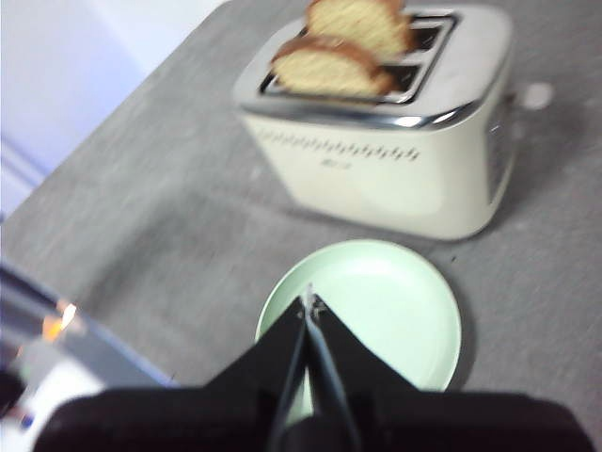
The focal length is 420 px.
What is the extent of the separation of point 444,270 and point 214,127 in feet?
1.554

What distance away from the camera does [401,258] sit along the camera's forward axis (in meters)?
0.441

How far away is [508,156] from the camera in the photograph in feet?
1.384

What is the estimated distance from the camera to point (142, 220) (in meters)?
0.651

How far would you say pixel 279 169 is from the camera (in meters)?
0.476

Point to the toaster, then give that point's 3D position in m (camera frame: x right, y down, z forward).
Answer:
(394, 170), at (0.075, -0.047, 0.369)

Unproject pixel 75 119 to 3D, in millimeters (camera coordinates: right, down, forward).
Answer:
(-719, -326, 1318)

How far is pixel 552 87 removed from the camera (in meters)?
0.522

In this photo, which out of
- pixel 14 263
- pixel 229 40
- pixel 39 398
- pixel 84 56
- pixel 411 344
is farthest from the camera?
pixel 84 56

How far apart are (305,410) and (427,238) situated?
0.224 metres

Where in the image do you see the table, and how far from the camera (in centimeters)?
(161, 199), 66.7 centimeters

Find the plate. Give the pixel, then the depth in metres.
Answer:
(394,312), 0.424 metres

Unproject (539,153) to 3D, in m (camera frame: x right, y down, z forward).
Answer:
(0.257, -0.080, 0.475)

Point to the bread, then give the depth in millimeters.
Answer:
(330,67), 349 millimeters

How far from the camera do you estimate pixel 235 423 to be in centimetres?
5.3

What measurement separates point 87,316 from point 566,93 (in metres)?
0.668

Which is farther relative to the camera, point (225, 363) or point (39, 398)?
point (39, 398)

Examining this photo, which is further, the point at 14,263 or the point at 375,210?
the point at 14,263

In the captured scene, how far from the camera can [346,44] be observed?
0.338 m

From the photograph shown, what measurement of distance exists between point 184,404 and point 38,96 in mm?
1455

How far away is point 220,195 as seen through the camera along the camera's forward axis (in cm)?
62.4
